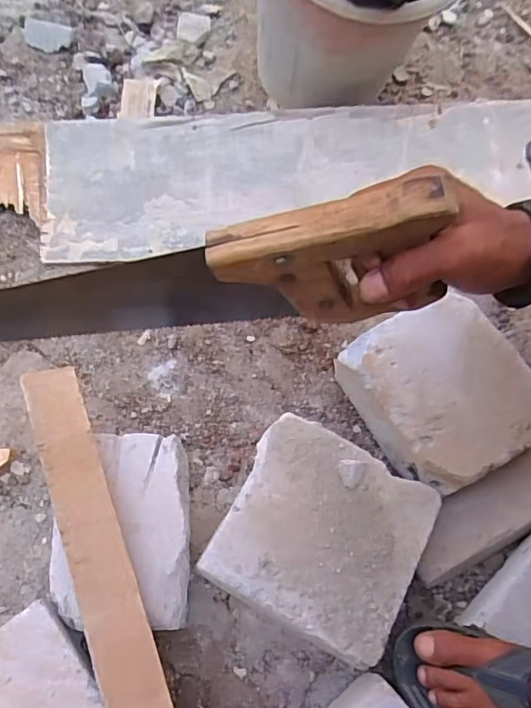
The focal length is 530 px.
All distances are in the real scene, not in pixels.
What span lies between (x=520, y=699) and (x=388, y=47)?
0.724 meters

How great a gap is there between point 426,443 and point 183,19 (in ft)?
2.553

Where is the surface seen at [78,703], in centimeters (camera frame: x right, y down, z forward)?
(-17.1, 31.9, 41.7)

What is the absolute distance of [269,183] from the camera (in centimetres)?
74.8

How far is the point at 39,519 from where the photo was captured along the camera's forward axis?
0.563m

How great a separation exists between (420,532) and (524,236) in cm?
32.3

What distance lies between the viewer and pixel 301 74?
2.451 ft

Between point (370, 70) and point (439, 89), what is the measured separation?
0.658ft

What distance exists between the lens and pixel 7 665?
41.9cm

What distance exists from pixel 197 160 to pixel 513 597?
64.8 cm

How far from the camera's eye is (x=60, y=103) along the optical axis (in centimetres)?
84.4

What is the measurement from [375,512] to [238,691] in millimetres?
238

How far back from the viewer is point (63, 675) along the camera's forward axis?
42.6cm

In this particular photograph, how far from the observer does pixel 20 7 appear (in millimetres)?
922

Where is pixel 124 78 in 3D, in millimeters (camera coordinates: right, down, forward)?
(-231, -415, 871)

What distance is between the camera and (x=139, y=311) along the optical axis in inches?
15.07

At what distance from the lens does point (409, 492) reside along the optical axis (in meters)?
0.554

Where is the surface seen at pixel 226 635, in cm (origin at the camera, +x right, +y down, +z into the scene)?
(-4.6, 31.2, 53.1)
